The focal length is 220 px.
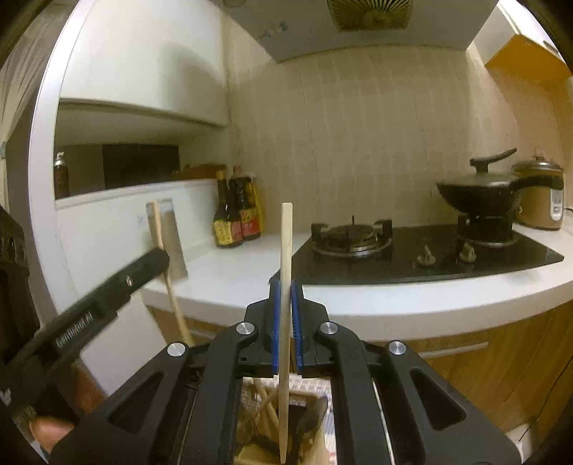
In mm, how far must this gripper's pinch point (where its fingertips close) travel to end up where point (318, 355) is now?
57

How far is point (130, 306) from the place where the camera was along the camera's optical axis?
0.445m

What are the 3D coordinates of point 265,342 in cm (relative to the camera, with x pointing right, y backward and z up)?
(-0.7, -7.8, -4.3)

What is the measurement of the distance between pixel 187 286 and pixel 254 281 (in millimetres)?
161

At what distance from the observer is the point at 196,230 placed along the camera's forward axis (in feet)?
2.367

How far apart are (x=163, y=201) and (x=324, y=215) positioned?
1.993 feet

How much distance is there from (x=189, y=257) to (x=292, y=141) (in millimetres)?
592

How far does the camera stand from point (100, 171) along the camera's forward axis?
72.5 centimetres

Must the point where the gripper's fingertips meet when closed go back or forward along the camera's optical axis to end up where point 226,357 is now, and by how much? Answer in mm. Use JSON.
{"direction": "back", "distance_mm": 63}

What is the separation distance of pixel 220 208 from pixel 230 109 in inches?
20.31

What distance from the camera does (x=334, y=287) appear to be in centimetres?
37.7

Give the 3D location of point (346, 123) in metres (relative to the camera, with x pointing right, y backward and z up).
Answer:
(0.239, -0.755, 0.423)

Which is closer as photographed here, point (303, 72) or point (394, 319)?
point (394, 319)

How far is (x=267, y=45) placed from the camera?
630 millimetres

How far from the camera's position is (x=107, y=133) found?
0.548 metres

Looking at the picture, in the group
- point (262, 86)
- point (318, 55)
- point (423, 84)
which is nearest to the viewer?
point (423, 84)

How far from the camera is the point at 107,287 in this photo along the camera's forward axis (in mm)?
83

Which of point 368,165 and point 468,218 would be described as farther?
point 368,165

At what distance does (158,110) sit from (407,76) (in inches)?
36.54

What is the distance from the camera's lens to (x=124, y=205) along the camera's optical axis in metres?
0.457

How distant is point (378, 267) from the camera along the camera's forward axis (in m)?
0.416

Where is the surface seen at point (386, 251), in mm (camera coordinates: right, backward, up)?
(248, -493, -46)

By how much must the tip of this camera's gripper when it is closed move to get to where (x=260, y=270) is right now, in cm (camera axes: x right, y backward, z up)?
(-5.9, -38.6, -5.2)

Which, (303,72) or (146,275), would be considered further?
(303,72)

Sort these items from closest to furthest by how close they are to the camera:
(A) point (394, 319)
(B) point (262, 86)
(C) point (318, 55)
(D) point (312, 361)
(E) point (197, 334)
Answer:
(D) point (312, 361) → (A) point (394, 319) → (E) point (197, 334) → (C) point (318, 55) → (B) point (262, 86)

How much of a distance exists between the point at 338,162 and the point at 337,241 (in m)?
0.380

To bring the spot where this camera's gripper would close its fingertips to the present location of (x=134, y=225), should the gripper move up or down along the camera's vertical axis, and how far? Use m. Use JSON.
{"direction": "up", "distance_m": 0.057}
